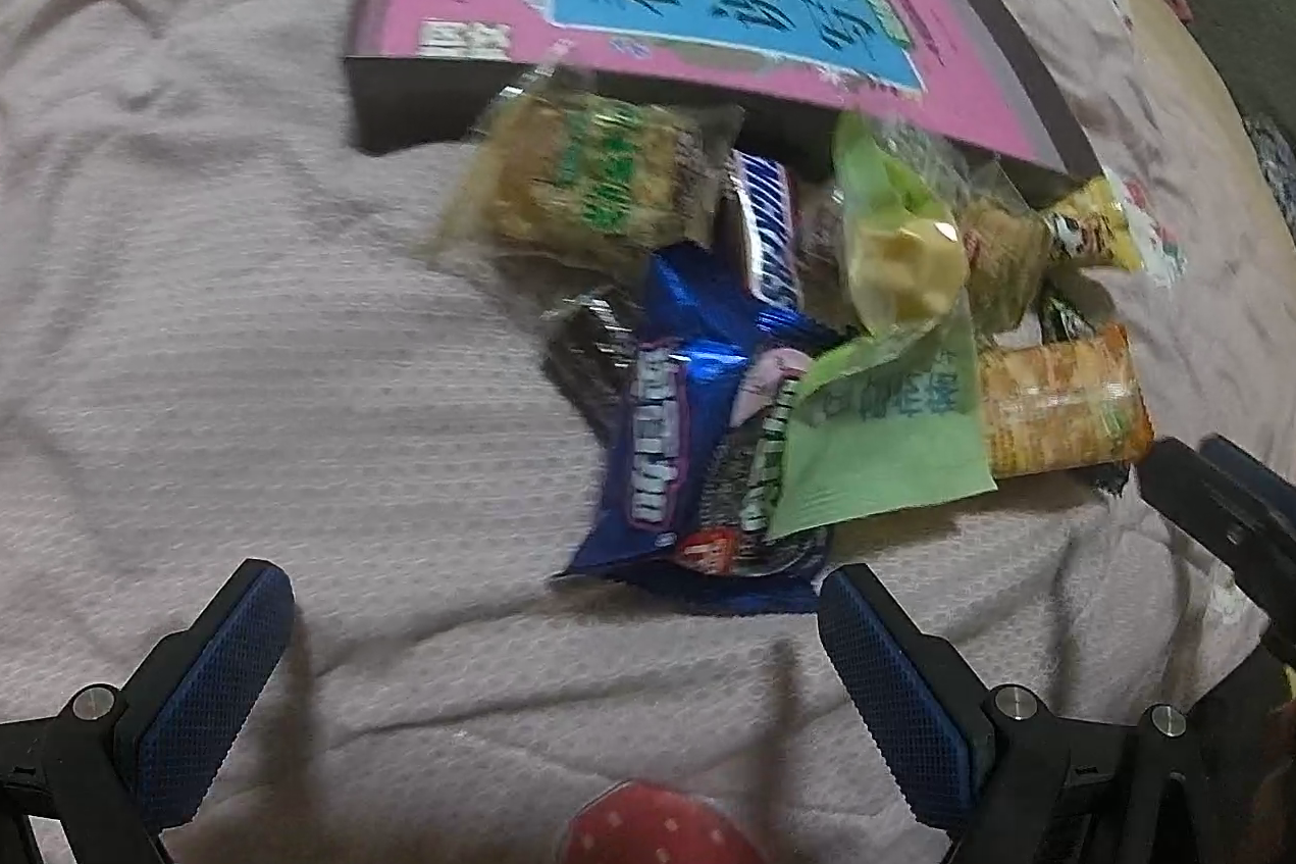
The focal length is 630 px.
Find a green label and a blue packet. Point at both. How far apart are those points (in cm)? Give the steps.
Green label: pixel (606, 179), depth ≈ 14.4 cm
Blue packet: pixel (667, 464), depth ≈ 11.8 cm
Difference across the image ≈ 6.5 cm
Depth difference = 14.4 − 11.8 = 2.6 cm
Distance = √(difference across the image² + depth difference²) = √(6.5² + 2.6²) = 7.0 cm
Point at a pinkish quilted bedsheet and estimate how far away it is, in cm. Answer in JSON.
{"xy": [167, 352], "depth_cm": 12.9}
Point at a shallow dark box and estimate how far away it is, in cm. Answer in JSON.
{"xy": [412, 97], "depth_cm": 15.7}
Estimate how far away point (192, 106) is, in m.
0.154
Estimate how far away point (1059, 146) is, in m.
0.211
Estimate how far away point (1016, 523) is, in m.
0.154
